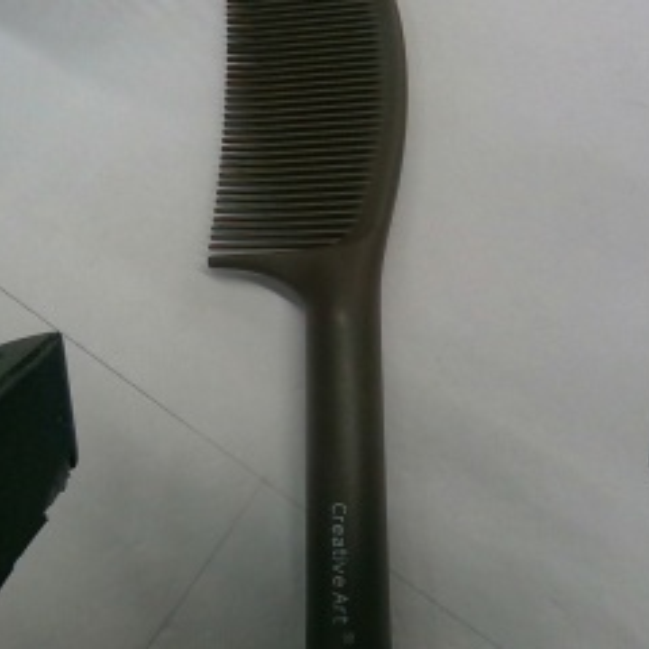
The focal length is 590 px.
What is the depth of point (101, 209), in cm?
16.6
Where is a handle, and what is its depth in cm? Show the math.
Location: (350, 620)
Edge pixels: (309, 467), (382, 465)
Size in pixels = sqrt((382 - 309)^2 + (467 - 465)^2) = 73 px
Real size ≈ 1.7 cm
Distance from the camera = focal length * real size / size in pixels = 590 * 1.7 / 73 = 13.7 cm
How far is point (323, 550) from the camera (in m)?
0.133
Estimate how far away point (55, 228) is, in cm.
16.6
